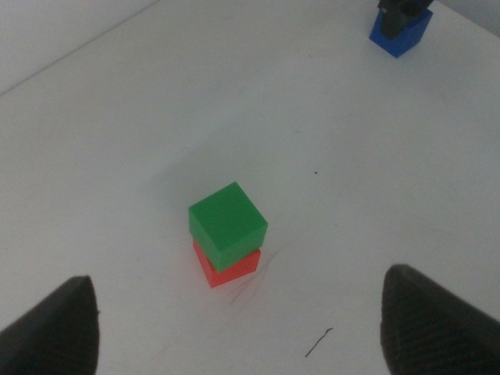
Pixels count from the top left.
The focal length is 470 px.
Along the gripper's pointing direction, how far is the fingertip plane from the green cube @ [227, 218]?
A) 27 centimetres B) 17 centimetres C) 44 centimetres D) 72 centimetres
A

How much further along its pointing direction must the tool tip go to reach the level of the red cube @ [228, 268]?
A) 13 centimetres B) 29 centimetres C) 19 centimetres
B

